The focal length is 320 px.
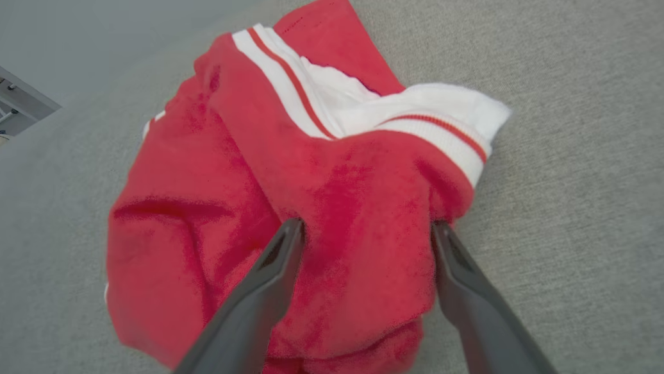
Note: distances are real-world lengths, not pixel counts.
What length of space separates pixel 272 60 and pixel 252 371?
132mm

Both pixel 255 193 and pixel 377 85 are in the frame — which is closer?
pixel 255 193

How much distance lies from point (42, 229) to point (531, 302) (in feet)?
1.210

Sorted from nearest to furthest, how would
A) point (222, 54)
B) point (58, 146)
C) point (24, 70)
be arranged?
1. point (222, 54)
2. point (58, 146)
3. point (24, 70)

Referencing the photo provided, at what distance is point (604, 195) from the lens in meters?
0.122

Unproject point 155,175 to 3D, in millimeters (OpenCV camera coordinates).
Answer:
(-82, -5, 152)

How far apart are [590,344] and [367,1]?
26.2 centimetres

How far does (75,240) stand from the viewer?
251mm

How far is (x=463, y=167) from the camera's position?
99mm

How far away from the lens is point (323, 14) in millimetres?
228

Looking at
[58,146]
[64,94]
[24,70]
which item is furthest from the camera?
[64,94]

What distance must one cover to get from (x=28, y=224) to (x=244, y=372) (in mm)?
349

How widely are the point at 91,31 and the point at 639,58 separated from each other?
79.3cm

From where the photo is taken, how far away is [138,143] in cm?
27.9

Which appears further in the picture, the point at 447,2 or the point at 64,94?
the point at 64,94

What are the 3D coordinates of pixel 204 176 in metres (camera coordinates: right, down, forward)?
(-0.057, -0.005, 0.146)

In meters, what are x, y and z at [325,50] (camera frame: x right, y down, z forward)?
(-0.003, -0.085, 0.199)

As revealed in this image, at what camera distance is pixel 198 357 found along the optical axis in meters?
0.062

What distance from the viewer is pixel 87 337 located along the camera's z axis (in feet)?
0.660

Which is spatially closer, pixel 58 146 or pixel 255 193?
pixel 255 193

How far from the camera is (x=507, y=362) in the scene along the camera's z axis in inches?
2.35

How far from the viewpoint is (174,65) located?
1.117ft

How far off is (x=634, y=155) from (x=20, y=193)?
0.507m
